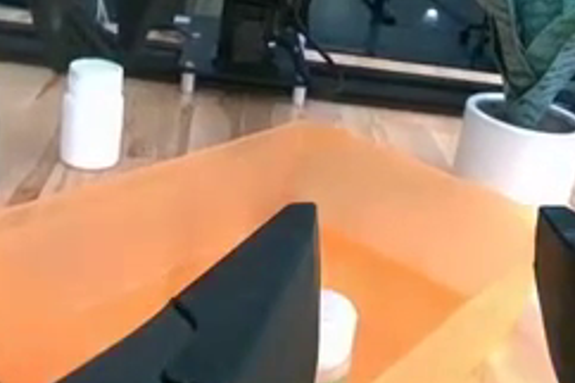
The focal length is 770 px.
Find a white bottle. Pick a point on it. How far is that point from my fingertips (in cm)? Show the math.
Where the fingertips would meet: pixel (437, 232), depth ~ 10.9 cm
White bottle: pixel (96, 77), depth ~ 52.0 cm
Ahead = object depth - fingertip depth = 52.0 - 10.9 = 41.1 cm
Right of the fingertips ~ -19.1 cm
Down from the fingertips ~ -3.4 cm
Straight-line distance = sqrt(ahead**2 + right**2 + down**2) = sqrt(41.1**2 + (-19.1)**2 + (-3.4)**2) = 45.4 cm
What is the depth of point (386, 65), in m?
0.857
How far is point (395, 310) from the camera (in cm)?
43.4
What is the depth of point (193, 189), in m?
0.435
